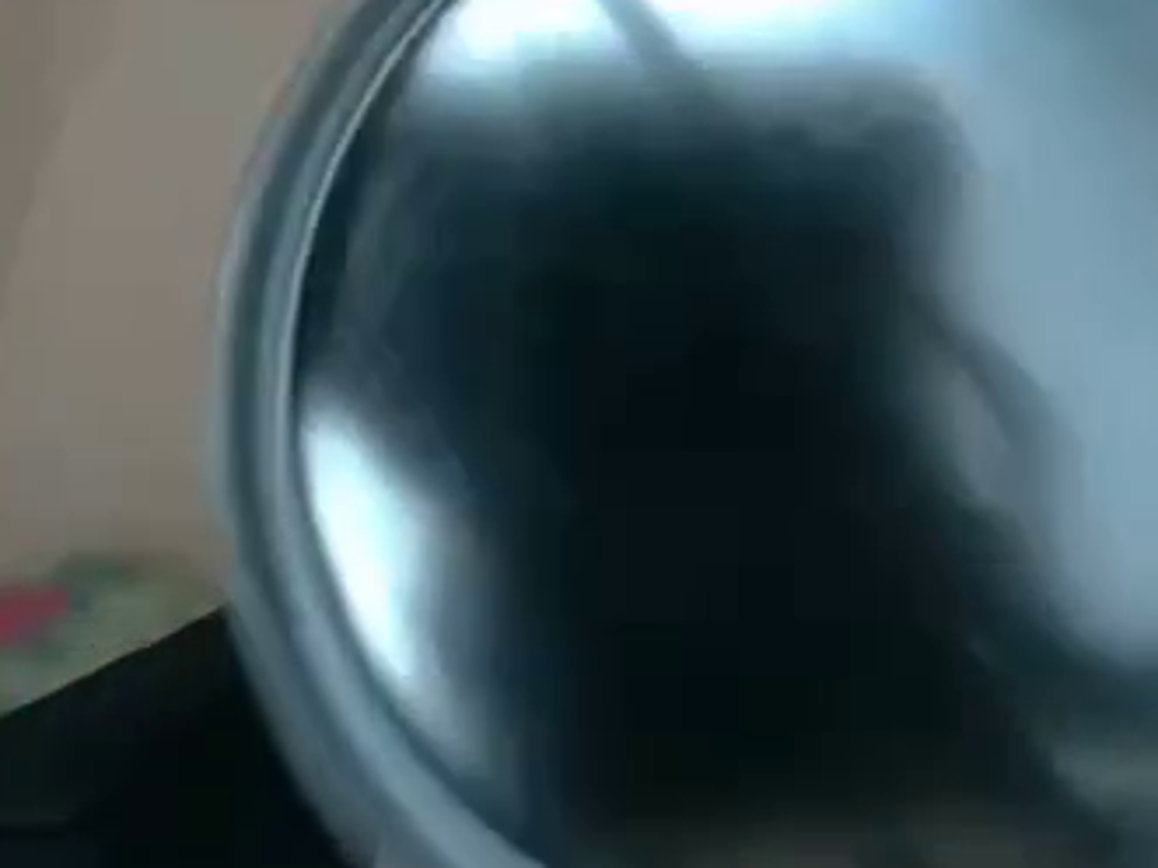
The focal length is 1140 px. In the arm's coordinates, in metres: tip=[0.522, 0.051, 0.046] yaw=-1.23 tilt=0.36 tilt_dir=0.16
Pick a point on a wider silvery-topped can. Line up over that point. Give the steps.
Wider silvery-topped can: pixel (890, 407)
Going straight down, the gripper lands at: (843, 555)
Gap right in the image ≈ -0.005 m, after correcting for the viewing angle (in raw pixels, the point is right of the landing spot)
Gap up in the image ≈ 0.017 m
Image right, in the arm's axes = (cos(yaw), sin(yaw)) = (cos(-1.23), sin(-1.23)) = (0.334, -0.942)
Image up, in the arm's axes = (-sin(yaw), cos(yaw)) = (0.942, 0.334)
Move = gap right × image right + gap up × image up = -0.005 × (0.334, -0.942) + 0.017 × (0.942, 0.334) = (0.014, 0.010) m
Target = tip + move = (0.522, 0.051) + (0.014, 0.010) = (0.536, 0.061) m
Distance to move = √(0.014² + 0.010²) = 0.017 m
Already lined up (within 0.02 m)? 0.017 < 0.02, so yes
